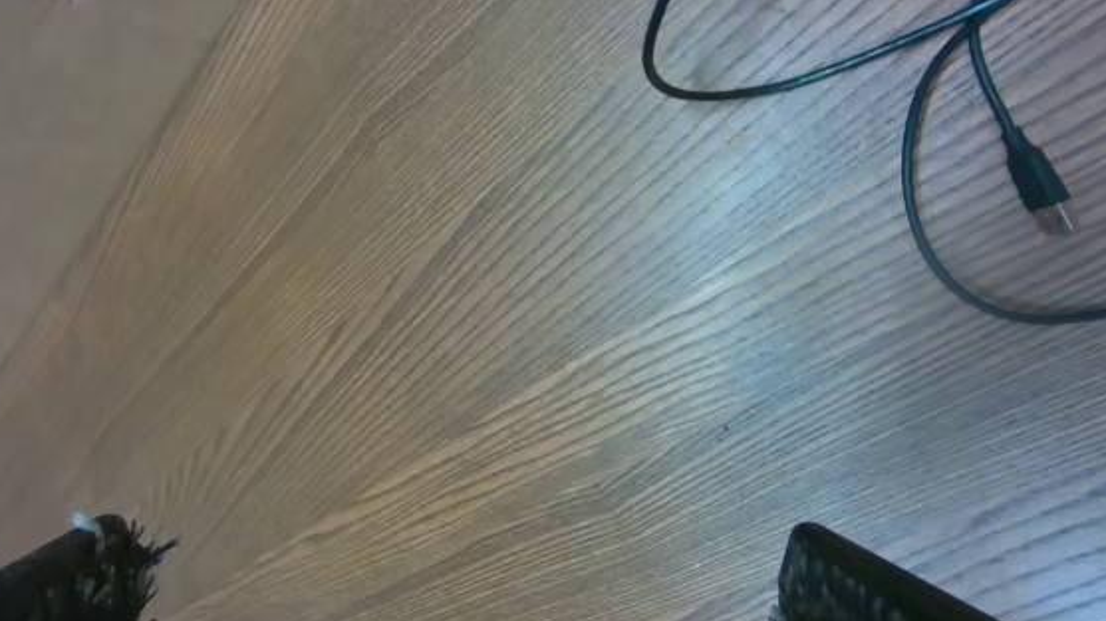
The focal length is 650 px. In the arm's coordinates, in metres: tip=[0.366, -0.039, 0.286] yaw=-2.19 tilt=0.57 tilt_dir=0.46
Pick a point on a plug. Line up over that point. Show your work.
Plug: pixel (1037, 177)
Spot straight below the gripper: (742, 302)
Offset right in the picture ~ 0.116 m
Offset up in the picture ~ 0.064 m
Picture right, in the arm's axes = (cos(yaw), sin(yaw)) = (cos(-2.19), sin(-2.19)) = (-0.580, -0.814)
Picture up, in the arm's axes = (-sin(yaw), cos(yaw)) = (0.814, -0.580)
Move = offset right * picture right + offset up * picture up = 0.116 * (-0.580, -0.814) + 0.064 * (0.814, -0.580) = (-0.015, -0.132) m
Goal = tip + move = (0.366, -0.039) + (-0.015, -0.132) = (0.351, -0.171) m
Length of the move = sqrt((-0.015)**2 + (-0.132)**2) = 0.133 m
Lined up before the move (within 0.02 m)? 0.133 >= 0.02, so no
